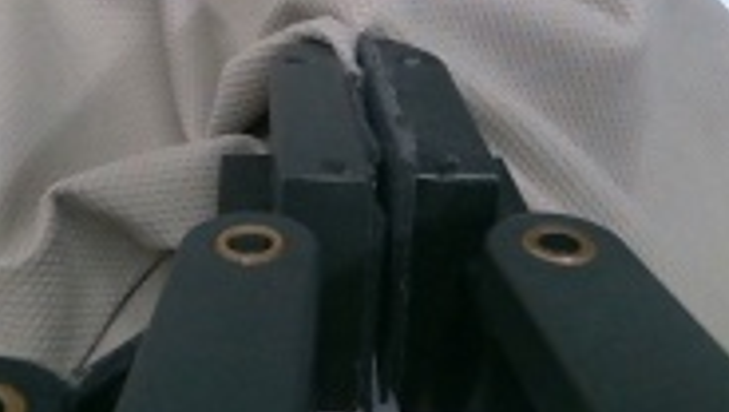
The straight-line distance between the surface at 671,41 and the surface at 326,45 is 8 cm.
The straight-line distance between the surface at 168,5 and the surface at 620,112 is 8 cm.
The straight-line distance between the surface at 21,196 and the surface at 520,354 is 8 cm.
